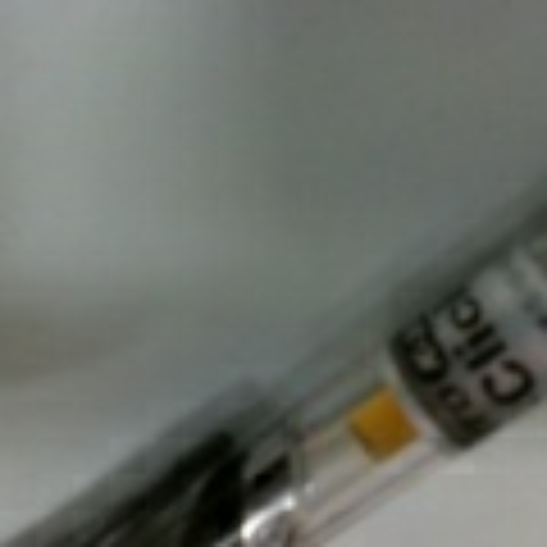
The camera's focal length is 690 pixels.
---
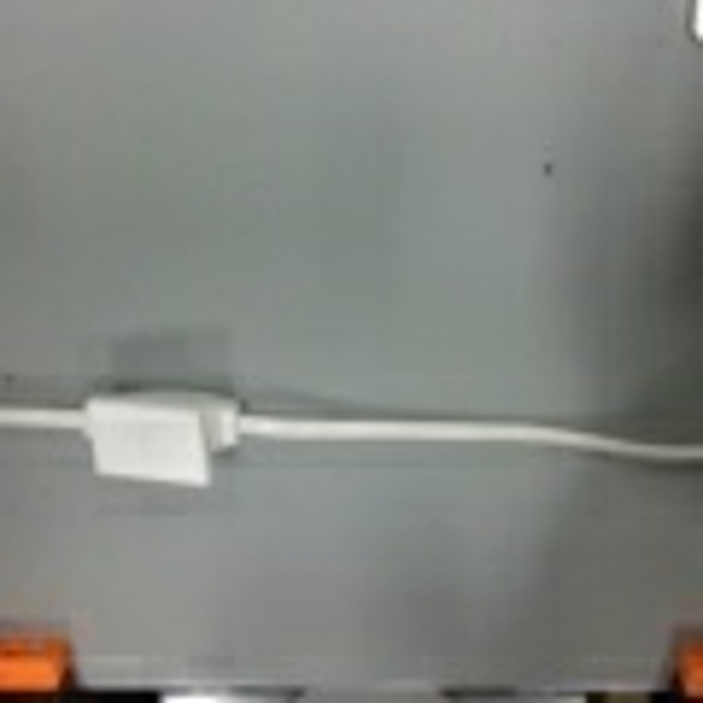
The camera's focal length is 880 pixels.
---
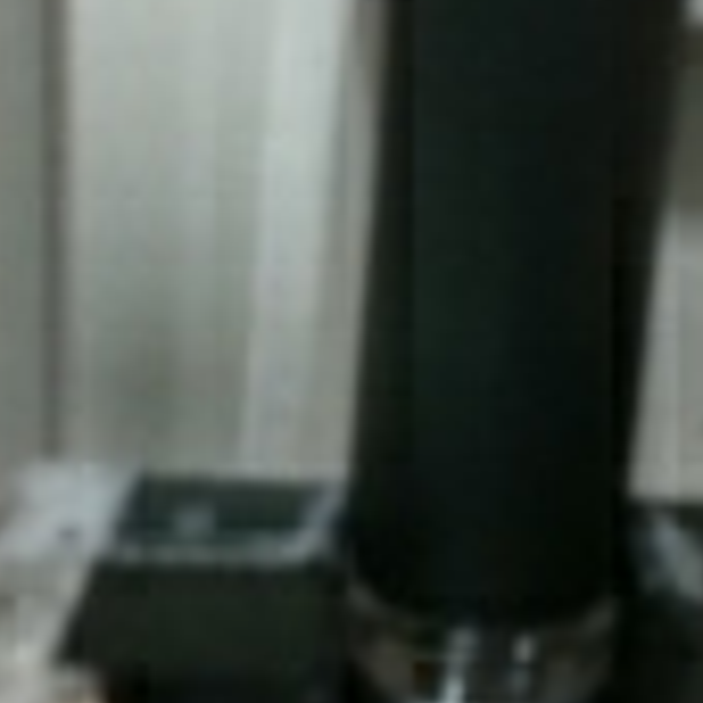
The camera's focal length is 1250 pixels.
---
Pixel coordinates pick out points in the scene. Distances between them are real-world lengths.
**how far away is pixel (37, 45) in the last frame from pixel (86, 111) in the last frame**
approx. 7 mm

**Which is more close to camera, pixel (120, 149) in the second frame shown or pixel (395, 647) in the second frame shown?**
pixel (120, 149) in the second frame shown

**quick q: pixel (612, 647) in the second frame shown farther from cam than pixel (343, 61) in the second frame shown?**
yes

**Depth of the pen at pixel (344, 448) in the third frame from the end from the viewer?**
approx. 64 mm

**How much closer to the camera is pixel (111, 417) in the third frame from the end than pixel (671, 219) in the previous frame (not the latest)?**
246 mm

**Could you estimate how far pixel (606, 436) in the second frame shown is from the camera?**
approx. 346 mm

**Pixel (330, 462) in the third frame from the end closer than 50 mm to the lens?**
no

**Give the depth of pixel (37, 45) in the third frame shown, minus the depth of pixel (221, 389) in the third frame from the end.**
43 mm

